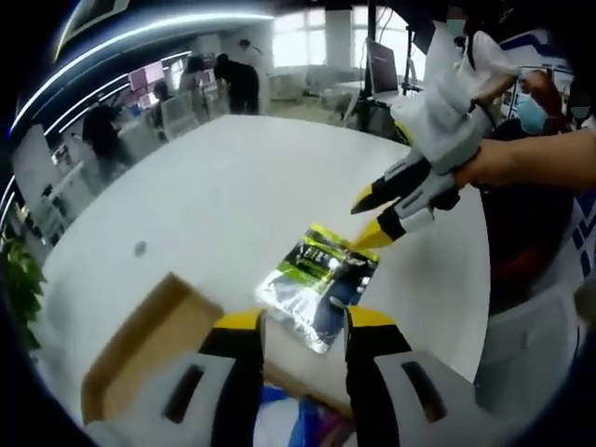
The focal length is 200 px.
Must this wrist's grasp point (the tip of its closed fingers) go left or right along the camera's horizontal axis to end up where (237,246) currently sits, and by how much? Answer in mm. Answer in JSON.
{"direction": "left", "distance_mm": 106}

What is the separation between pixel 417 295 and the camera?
227 mm

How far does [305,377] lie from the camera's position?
6.63 inches

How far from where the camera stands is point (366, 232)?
20.4 cm

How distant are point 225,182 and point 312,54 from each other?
15.899ft

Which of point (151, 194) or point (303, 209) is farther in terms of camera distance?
point (151, 194)

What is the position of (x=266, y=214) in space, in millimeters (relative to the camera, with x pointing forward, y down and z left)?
(346, -14, 68)

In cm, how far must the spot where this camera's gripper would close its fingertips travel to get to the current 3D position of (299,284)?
13.2

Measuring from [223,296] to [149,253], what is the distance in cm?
19.5

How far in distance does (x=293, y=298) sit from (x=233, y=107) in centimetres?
295.9

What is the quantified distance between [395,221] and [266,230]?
0.21 m

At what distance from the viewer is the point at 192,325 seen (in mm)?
196

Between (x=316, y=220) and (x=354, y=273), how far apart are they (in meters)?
0.12

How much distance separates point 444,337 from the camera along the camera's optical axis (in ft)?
0.58

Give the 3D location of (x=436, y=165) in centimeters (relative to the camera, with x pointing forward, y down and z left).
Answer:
(13.9, -5.0, -11.4)

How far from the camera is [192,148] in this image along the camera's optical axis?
0.60 metres

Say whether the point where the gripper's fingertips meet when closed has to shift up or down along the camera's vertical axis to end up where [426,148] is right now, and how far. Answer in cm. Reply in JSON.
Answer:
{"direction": "up", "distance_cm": 11.4}

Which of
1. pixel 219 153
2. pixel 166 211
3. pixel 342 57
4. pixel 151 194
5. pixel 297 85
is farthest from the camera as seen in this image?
pixel 297 85

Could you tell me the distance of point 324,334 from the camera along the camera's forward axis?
20.4 centimetres

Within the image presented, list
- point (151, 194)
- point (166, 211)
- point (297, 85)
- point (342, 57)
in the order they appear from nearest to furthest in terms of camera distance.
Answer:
point (166, 211)
point (151, 194)
point (342, 57)
point (297, 85)

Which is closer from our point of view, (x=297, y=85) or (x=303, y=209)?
(x=303, y=209)

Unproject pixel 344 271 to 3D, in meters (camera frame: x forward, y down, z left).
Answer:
(0.263, 0.068, -0.054)

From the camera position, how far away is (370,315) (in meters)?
0.10

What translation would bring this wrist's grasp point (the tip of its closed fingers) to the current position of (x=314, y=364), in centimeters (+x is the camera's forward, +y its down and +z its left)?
(5.5, 10.9, -1.3)

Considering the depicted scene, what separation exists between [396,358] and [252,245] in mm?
268

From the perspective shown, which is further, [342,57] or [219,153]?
[342,57]

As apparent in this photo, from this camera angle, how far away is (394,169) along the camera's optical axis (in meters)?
0.22
